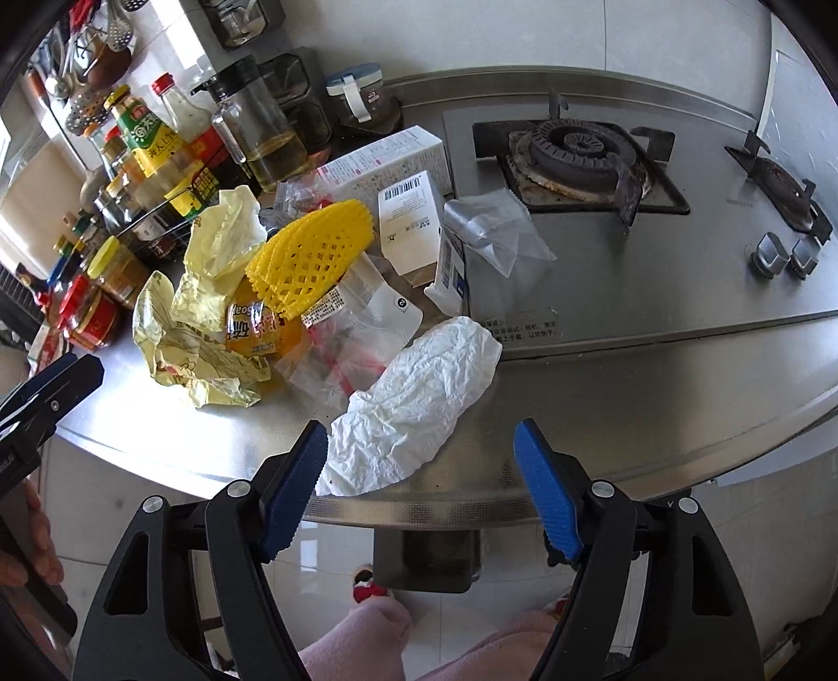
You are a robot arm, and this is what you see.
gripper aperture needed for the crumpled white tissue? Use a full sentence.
The true width of the crumpled white tissue is 5.2 cm.
